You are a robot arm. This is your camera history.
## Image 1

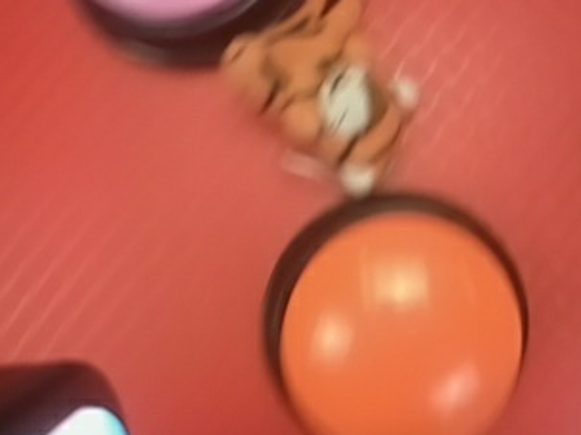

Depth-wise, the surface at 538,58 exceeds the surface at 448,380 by 1.3 inches.
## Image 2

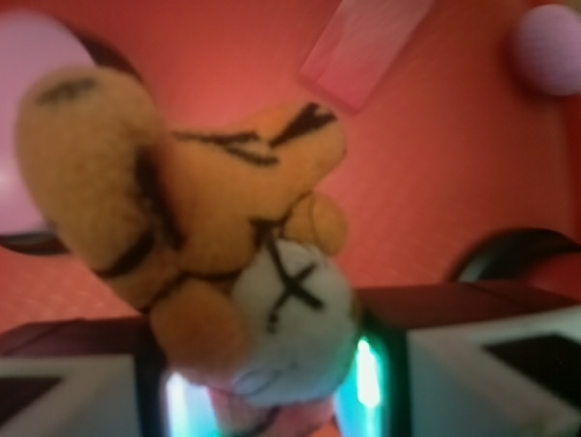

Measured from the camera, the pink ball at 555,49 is 4.7 inches away.
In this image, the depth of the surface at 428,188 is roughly 5.3 inches.
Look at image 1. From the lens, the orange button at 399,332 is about 7.0 inches away.
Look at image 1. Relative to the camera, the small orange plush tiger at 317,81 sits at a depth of 7.5 inches.
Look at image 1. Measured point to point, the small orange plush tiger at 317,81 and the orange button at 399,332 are 3.1 inches apart.
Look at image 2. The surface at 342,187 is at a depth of 5.1 inches.
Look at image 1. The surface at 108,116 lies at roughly 8.8 inches from the camera.
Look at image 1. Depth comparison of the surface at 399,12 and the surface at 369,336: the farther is the surface at 399,12.
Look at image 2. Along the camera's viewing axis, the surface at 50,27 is 3.3 inches out.
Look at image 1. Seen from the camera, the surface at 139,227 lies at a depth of 8.7 inches.
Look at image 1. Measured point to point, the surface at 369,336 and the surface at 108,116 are 4.6 inches apart.
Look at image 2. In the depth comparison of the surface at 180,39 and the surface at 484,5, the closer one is the surface at 180,39.
